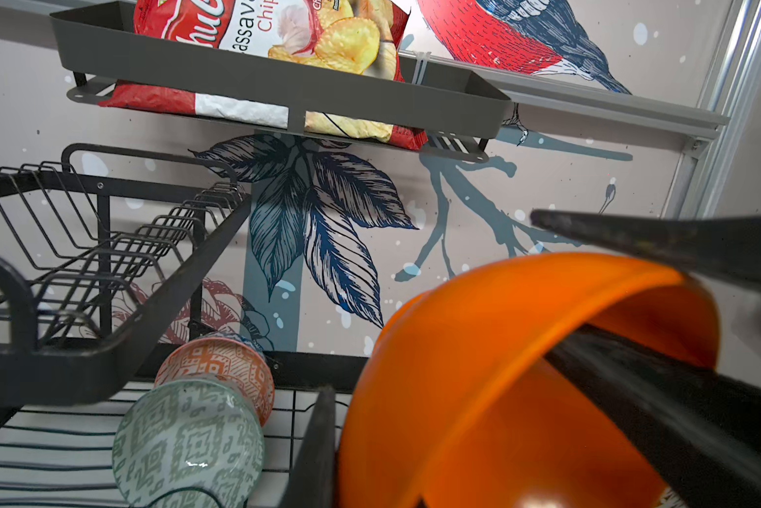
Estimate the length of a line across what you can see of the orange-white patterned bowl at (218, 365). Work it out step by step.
Physical size ~ 10.7 cm
Opposite edges: (171, 354), (274, 391)
Apparent size = sqrt((274 - 171)**2 + (391 - 354)**2) = 109 px
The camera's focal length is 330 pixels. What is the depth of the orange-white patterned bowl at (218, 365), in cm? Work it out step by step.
Distance from the camera = focal length * physical size / apparent size = 330 * 10.7 / 109 = 32.4 cm
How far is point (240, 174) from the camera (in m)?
0.46
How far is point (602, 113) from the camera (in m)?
0.44
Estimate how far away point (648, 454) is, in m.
0.07
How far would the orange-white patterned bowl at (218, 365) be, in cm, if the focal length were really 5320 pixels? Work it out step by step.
Distance from the camera = focal length * physical size / apparent size = 5320 * 10.7 / 109 = 522.2 cm
